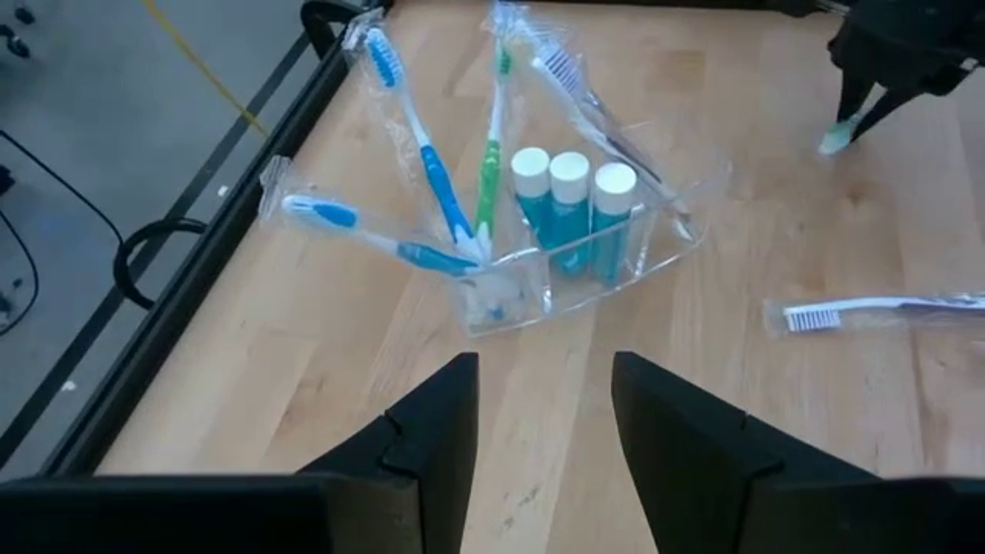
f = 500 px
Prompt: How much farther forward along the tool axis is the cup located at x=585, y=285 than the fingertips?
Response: 233 millimeters

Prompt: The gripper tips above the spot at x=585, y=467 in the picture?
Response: yes

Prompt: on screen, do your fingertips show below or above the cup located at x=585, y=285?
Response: below

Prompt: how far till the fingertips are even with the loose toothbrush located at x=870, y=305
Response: 193 millimeters

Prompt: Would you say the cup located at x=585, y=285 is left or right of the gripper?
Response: right

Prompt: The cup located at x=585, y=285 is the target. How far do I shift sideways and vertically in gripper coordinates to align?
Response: 52 millimeters right, 66 millimeters down

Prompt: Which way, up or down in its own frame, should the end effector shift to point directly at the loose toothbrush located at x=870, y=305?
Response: down

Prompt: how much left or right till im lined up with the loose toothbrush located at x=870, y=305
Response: 226 millimeters right

